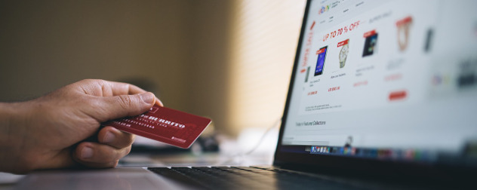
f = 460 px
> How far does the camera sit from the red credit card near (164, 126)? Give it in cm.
About 37.0 centimeters from the camera.
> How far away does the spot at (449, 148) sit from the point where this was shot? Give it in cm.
Roughly 23.9 centimeters from the viewpoint.
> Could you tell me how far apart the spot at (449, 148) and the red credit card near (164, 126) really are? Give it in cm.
The distance is about 21.5 centimeters.
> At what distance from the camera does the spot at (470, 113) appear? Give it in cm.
That's 23.1 centimeters.
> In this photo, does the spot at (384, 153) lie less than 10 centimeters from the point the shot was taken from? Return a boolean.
False
